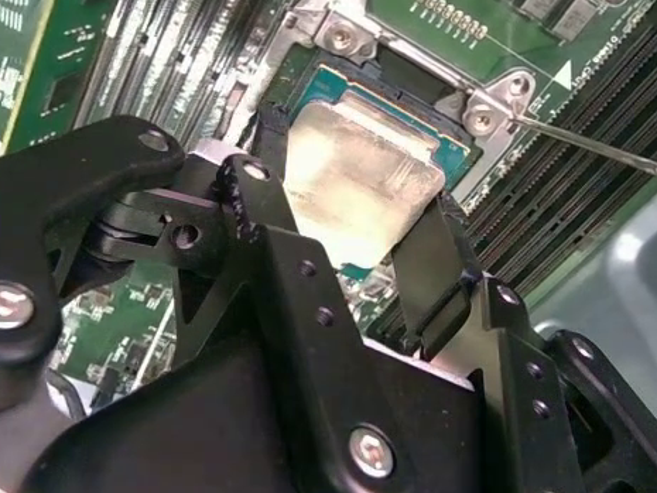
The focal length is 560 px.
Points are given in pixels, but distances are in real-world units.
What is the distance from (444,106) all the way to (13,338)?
129mm

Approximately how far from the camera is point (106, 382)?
0.228 meters

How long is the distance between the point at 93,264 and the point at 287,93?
0.081 meters

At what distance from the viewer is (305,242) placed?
9.2 cm

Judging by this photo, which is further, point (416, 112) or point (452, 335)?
point (416, 112)

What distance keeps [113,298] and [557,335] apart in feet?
0.502

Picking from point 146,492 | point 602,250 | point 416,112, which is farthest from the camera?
point 602,250

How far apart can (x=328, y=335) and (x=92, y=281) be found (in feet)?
0.147

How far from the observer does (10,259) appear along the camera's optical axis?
6.5 centimetres

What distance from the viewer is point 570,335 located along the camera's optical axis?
118mm

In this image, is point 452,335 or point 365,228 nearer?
point 452,335

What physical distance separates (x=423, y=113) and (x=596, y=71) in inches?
2.14

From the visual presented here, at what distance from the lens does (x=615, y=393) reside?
105mm

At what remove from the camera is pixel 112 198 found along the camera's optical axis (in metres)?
0.090

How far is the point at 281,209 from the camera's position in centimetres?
10.3

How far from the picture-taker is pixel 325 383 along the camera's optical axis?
68 millimetres

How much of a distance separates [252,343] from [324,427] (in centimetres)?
1.9

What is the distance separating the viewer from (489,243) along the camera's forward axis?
18.9 centimetres

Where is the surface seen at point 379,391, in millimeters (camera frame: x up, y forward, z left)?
(-18, 72, -6)

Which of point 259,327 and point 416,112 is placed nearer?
point 259,327

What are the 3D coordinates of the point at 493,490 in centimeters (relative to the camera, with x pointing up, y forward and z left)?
(-3.1, 7.4, -2.1)

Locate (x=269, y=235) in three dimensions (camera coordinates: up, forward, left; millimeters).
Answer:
(2, 89, 9)

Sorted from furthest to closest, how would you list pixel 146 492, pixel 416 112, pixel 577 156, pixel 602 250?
pixel 602 250 > pixel 577 156 > pixel 416 112 > pixel 146 492
